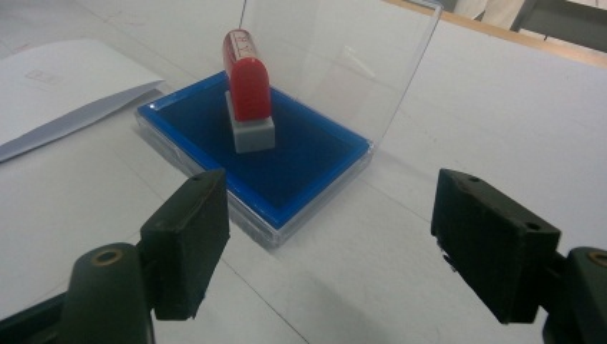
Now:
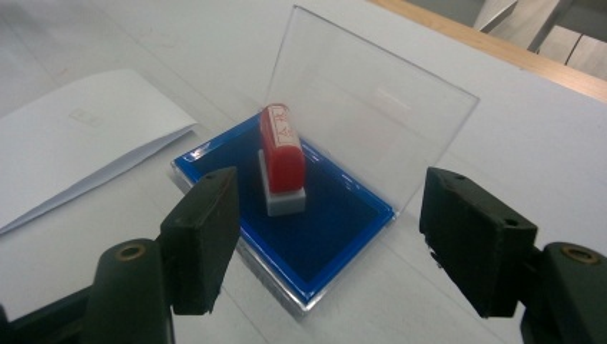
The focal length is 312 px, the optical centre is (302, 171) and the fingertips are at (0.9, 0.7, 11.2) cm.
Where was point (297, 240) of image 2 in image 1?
[267, 172]
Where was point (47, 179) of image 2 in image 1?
out of view
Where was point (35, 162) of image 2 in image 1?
out of view
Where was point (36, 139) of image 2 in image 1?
out of view
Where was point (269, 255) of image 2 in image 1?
[238, 188]
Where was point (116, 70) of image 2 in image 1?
[80, 39]
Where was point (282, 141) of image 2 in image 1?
[243, 54]
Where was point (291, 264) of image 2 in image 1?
[261, 194]
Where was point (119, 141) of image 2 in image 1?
[79, 95]
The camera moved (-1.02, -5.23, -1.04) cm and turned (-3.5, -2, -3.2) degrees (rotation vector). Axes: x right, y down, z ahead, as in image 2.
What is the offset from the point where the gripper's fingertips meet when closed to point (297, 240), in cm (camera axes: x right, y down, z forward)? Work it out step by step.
Match in image 1: (267, 172)
Lens distortion: small
Without the rotation = (267, 172) rotated by (3.5, 2, 3.2) degrees = (278, 151)
Parallax in y = 151 − 240 = -89 px
Pixels from centre = 151 − 171 = -20 px
Depth = (focal length × move down − pixels from centre × move ahead) ÷ parallax = (312 × (-5.23) − (-20) × (-1.04)) ÷ (-89) = (-1631.76 − 20.8) ÷ (-89) = -1652.56 ÷ (-89) = 18.6 cm
Right of the camera = (x − centre x) × depth ÷ focal length = (297 − 302) × 18.6 ÷ 312 = -0.3 cm
Down from the camera = (y − centre y) × depth ÷ focal length = (240 − 171) × 18.6 ÷ 312 = 4.1 cm
Offset = (right, down, depth) − fingertips = (-0.3, 4.1, 18.6) − (0.9, 0.7, 11.2) = (-1.2, 3.4, 7.4) cm
Between the fingers? no
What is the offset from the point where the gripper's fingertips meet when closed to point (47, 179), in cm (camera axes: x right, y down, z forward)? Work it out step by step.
Match in image 1: out of view, so can't triangulate
Estimated depth ≈ 20.5 cm
Right of the camera ≈ -16.9 cm
Down from the camera ≈ 0.6 cm
Offset = (right, down, depth) − fingertips = (-16.9, 0.6, 20.5) − (0.9, 0.7, 11.2) = (-17.8, -0.1, 9.3) cm
Between the fingers? no
